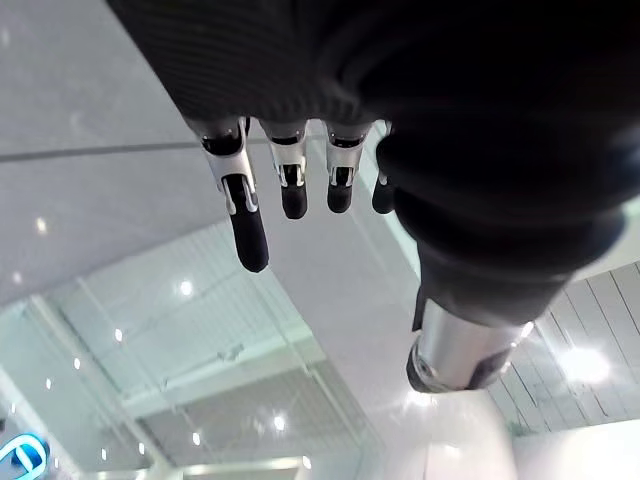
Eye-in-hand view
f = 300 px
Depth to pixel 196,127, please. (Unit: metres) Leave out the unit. 0.096
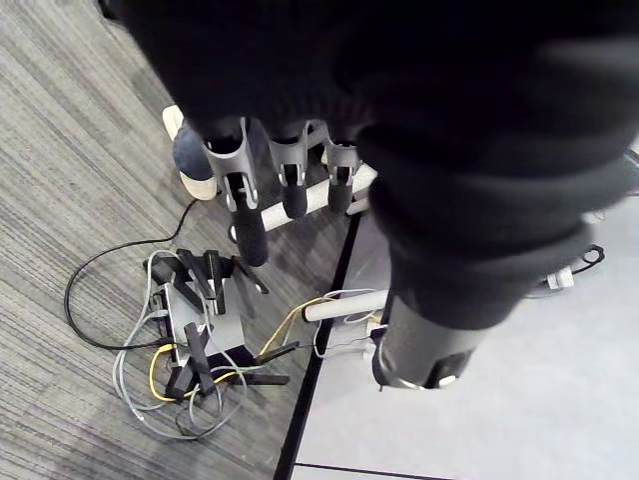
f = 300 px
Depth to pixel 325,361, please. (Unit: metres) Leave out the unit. 0.927
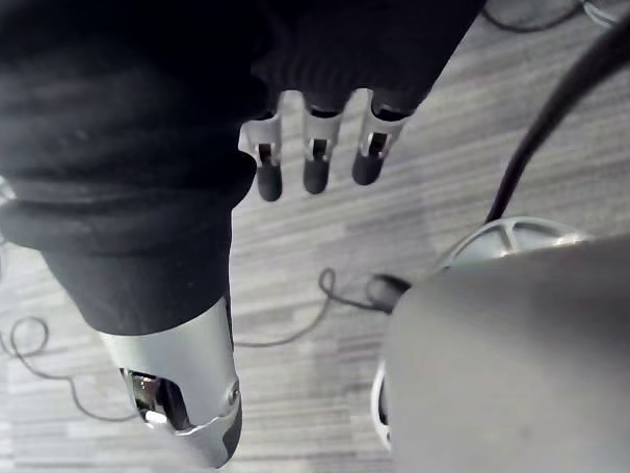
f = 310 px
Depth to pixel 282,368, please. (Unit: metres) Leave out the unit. 0.649
